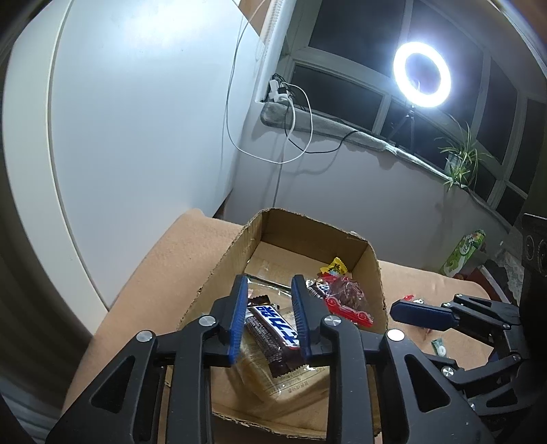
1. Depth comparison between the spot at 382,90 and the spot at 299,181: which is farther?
the spot at 382,90
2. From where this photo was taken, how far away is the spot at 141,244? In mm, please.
237 mm
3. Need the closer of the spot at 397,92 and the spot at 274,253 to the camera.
the spot at 274,253
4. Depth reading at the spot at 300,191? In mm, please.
724 mm
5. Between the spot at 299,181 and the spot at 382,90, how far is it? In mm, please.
1041 mm
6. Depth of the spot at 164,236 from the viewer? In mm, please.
293 mm
